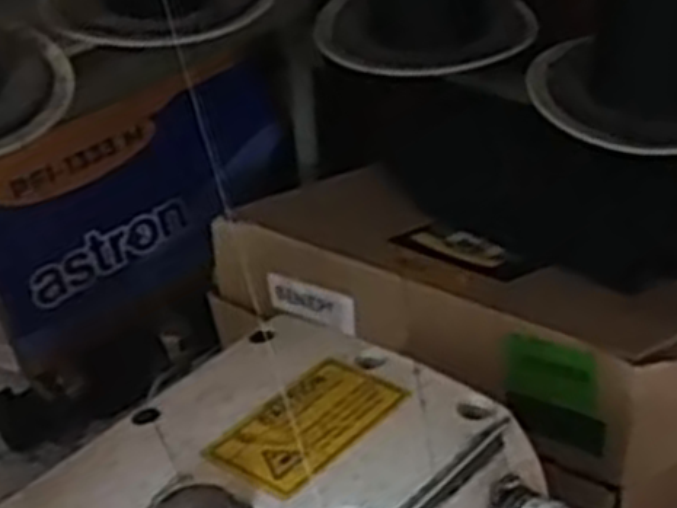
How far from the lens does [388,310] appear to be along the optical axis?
1.868ft

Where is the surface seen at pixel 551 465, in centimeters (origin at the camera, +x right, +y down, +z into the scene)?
(10.2, 10.1, 52.8)

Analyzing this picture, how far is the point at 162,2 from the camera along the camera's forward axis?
1.974 ft

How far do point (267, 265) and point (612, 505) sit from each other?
228 mm

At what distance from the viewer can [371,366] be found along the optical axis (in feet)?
1.334

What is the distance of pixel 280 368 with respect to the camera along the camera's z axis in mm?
409

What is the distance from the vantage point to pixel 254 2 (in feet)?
2.010

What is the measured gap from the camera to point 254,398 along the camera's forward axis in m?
0.395

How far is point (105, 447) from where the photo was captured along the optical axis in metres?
0.388

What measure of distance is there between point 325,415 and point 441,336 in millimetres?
184

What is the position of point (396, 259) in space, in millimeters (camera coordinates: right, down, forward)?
(30, 3, 583)

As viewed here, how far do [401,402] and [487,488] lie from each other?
0.042 m

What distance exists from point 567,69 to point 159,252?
0.285 metres

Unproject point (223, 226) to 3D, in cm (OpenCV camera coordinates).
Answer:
(-6.2, -1.5, 62.6)

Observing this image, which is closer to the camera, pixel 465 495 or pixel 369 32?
pixel 465 495

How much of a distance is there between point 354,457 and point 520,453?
0.198 feet

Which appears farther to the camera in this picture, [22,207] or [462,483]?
[22,207]

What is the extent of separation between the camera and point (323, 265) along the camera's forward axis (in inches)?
23.35

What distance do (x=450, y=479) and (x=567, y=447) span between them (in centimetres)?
17.8

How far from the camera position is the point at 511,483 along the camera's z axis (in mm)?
368

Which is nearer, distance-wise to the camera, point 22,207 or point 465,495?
point 465,495
